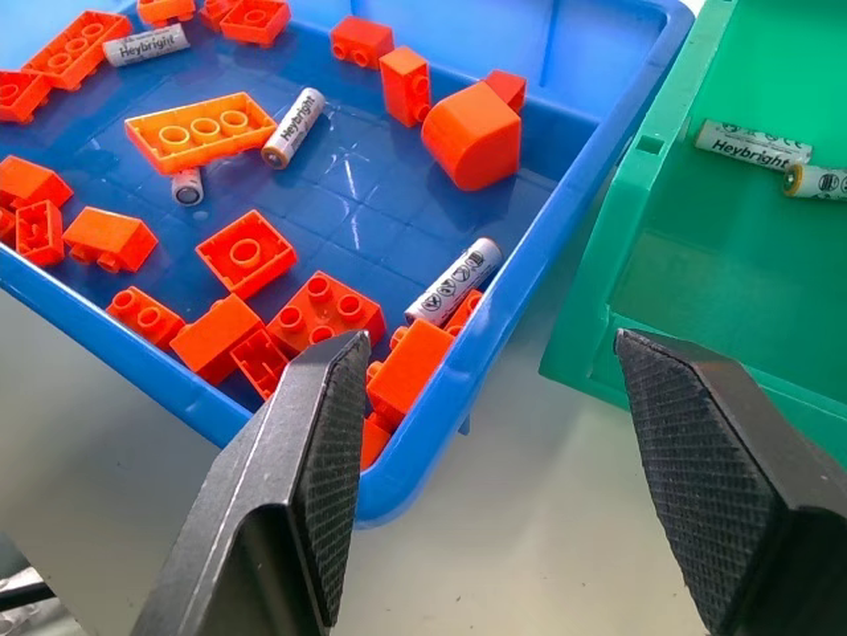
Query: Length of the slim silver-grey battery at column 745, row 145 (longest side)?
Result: ~4.9cm
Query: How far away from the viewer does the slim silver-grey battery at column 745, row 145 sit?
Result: ~23.9cm
